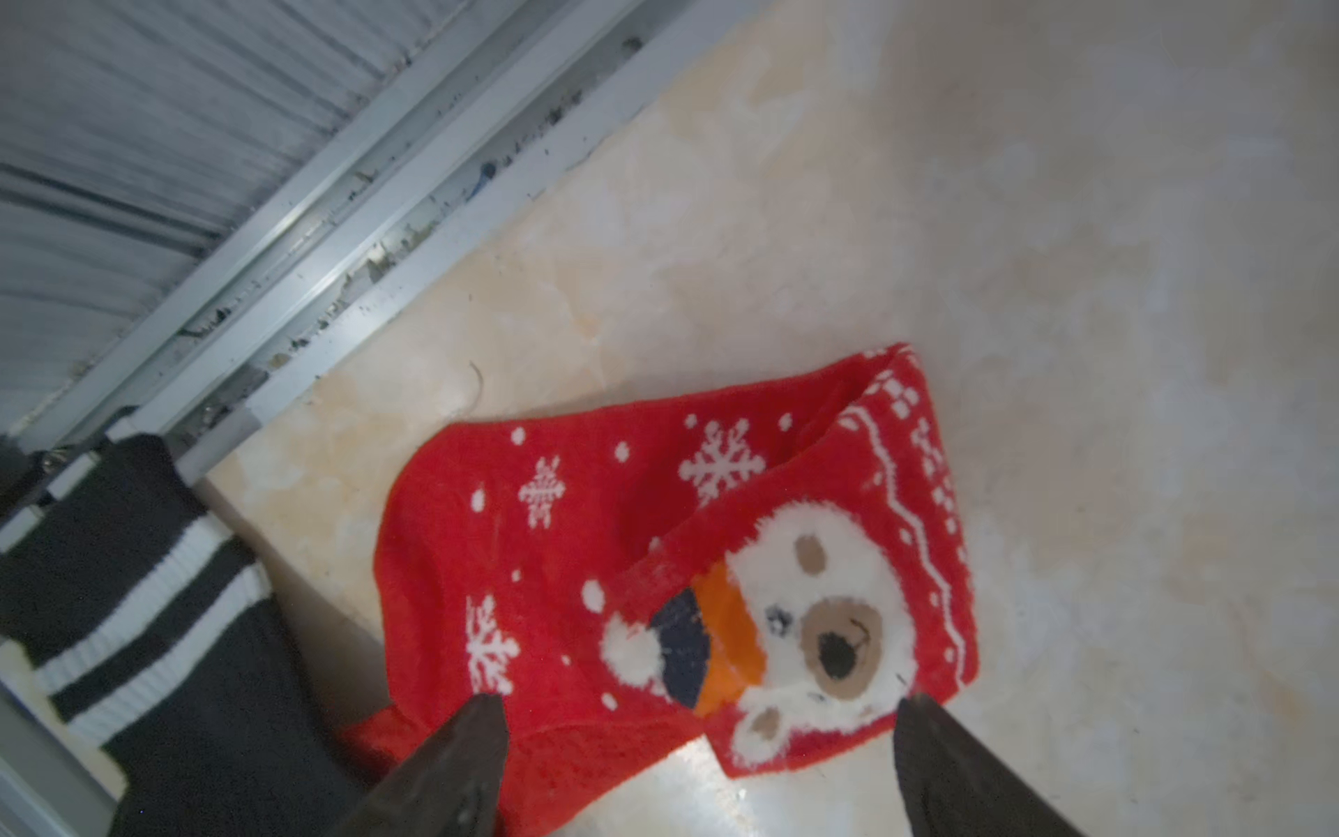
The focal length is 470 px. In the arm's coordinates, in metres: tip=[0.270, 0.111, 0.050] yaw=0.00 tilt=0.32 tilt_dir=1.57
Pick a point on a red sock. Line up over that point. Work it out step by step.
Red sock: pixel (652, 578)
Going straight down, the gripper lands at: (685, 687)
Gap right in the image ≈ -0.007 m
Gap up in the image ≈ 0.021 m
Image right, in the arm's axes = (cos(yaw), sin(yaw)) = (cos(0.00), sin(0.00)) = (1.000, 0.000)
Image up, in the arm's axes = (-sin(yaw), cos(yaw)) = (0.000, 1.000)
Move = gap right × image right + gap up × image up = -0.007 × (1.000, 0.000) + 0.021 × (0.000, 1.000) = (-0.007, 0.021) m
Target = tip + move = (0.270, 0.111) + (-0.007, 0.021) = (0.263, 0.132) m
Distance to move = √((-0.007)² + 0.021²) = 0.022 m
Lined up before moving (within 0.02 m)? 0.022 ≥ 0.02, so no
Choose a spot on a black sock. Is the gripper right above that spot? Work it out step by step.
Black sock: pixel (145, 615)
Going straight down, the gripper lands at: (685, 687)
Gap right in the image ≈ -0.157 m
Gap up in the image ≈ -0.001 m
Image right, in the arm's axes = (cos(yaw), sin(yaw)) = (cos(0.00), sin(0.00)) = (1.000, 0.000)
Image up, in the arm's axes = (-sin(yaw), cos(yaw)) = (0.000, 1.000)
Move = gap right × image right + gap up × image up = -0.157 × (1.000, 0.000) + (-0.001) × (0.000, 1.000) = (-0.157, -0.001) m
Target = tip + move = (0.270, 0.111) + (-0.157, -0.001) = (0.113, 0.110) m
Distance to move = √((-0.157)² + (-0.001)²) = 0.157 m
Lined up (within 0.02 m)? 0.157 ≥ 0.02, so no
